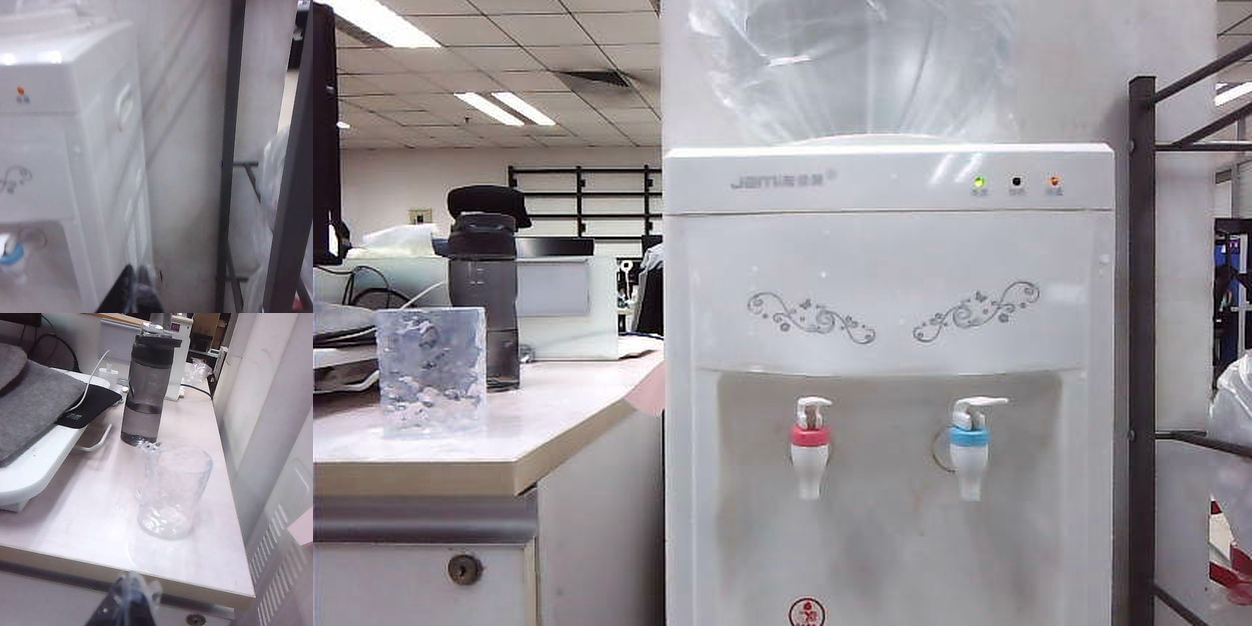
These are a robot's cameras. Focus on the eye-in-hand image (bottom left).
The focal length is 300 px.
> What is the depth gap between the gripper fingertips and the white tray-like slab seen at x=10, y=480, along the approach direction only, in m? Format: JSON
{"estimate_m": 0.208}
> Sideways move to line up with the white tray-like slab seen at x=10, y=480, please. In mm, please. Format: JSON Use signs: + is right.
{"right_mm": -146}
